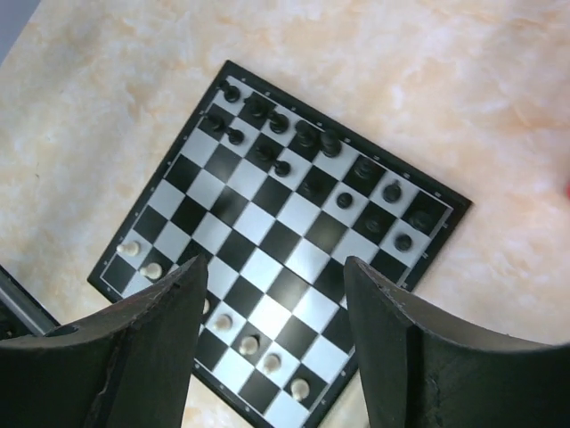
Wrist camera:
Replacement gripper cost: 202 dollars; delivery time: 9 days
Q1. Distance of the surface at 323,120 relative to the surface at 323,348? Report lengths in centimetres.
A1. 21 centimeters

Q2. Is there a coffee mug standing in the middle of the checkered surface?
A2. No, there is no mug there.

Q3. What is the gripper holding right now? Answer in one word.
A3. Nothing

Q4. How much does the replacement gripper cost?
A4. The replacement gripper costs 202 dollars.

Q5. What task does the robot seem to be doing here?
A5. It seems to be moving or setting up pieces on a chessboard.

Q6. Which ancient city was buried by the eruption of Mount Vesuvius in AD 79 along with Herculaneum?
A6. Pompeii

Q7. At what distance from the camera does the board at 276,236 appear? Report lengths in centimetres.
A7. 34 centimeters

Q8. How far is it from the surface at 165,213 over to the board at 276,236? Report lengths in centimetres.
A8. 12 centimeters

